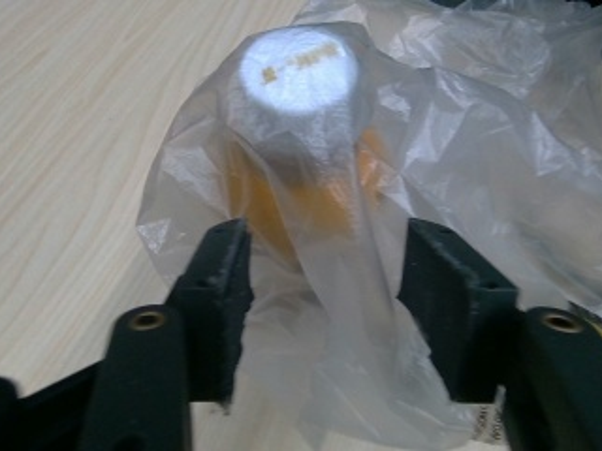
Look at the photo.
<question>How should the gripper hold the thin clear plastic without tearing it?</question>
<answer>Grip gently and lift slowly.</answer>
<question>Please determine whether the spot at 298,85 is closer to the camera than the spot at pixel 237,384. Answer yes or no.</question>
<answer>yes</answer>
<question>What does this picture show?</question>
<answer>A black gripper is positioned over a clear plastic bag with something orange and white in it, on a pale wood-grain surface.</answer>
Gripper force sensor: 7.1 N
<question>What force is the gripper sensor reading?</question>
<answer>The gripper force sensor reads 7.1 N.</answer>
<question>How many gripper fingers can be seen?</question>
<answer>Two gripper fingers can be seen.</answer>
